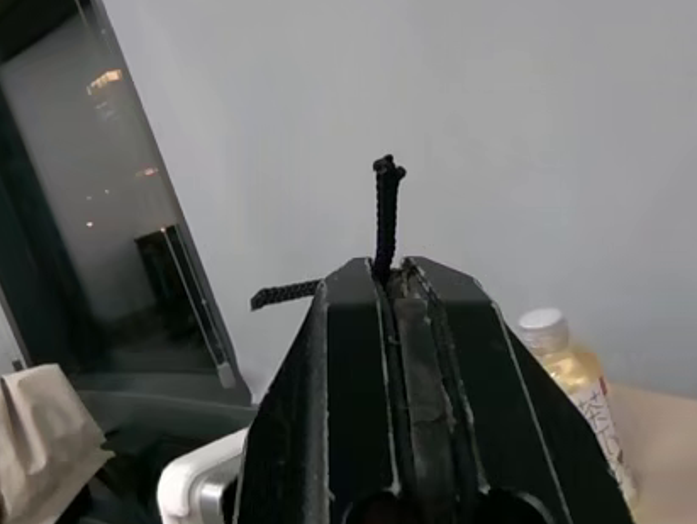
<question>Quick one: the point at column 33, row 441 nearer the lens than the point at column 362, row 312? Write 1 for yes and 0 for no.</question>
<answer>0</answer>
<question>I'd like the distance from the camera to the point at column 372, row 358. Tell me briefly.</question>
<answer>Somewhere near 7.1cm.</answer>
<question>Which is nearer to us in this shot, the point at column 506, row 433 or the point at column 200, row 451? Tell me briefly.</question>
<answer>The point at column 506, row 433.</answer>
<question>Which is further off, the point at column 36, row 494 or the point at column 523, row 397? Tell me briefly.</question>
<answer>Farther: the point at column 36, row 494</answer>
